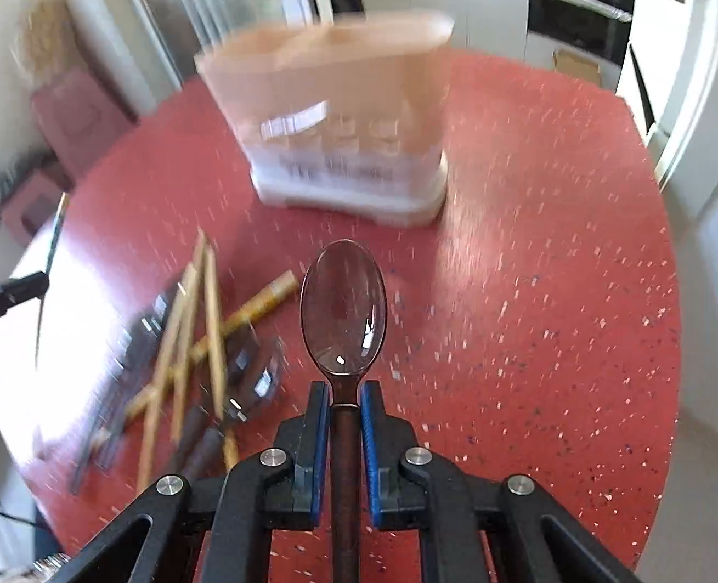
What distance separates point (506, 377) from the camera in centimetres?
19.0

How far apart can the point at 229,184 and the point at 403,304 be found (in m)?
0.23

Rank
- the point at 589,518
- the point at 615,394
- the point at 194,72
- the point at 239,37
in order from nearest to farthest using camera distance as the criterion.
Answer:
1. the point at 589,518
2. the point at 615,394
3. the point at 239,37
4. the point at 194,72

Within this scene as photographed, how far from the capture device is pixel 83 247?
12.69 inches

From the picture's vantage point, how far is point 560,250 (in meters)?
0.23

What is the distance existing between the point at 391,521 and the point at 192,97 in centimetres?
66.7

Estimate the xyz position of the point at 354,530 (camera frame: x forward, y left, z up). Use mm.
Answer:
(92, 1, -79)

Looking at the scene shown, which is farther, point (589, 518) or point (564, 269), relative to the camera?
point (564, 269)

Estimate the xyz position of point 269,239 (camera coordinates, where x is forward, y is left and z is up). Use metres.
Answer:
(0.271, 0.074, 0.043)

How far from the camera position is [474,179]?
0.911 feet

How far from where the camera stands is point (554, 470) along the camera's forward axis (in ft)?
0.51

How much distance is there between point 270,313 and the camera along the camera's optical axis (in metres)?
0.23

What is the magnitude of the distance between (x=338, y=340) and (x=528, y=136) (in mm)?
319

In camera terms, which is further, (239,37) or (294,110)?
(239,37)

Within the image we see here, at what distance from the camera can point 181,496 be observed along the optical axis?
61 millimetres

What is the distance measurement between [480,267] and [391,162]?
9.6 centimetres

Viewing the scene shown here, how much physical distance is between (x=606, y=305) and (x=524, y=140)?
0.649ft

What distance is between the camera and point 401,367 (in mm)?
203

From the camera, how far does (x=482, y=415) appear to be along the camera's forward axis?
0.594 feet

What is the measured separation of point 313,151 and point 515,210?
0.17m

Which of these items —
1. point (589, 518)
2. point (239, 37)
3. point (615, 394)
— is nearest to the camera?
point (589, 518)

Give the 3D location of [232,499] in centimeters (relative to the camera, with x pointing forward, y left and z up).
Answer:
(6.1, 2.8, -4.7)

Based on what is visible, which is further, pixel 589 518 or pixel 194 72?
pixel 194 72
